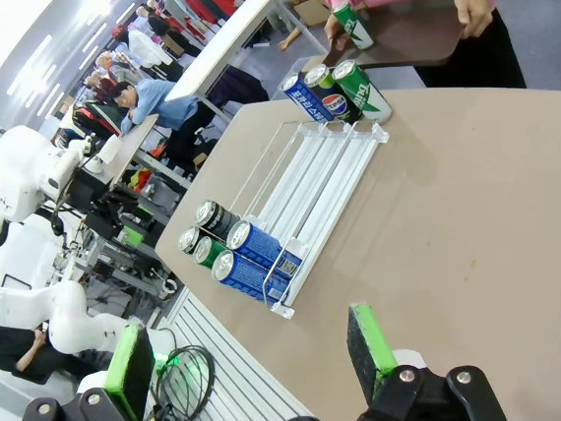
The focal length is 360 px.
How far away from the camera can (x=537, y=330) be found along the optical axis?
319 mm

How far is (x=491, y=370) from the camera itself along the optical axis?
335 millimetres

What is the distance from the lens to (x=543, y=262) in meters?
0.34

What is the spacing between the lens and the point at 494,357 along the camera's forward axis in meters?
0.34

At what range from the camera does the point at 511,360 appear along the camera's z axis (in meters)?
0.33
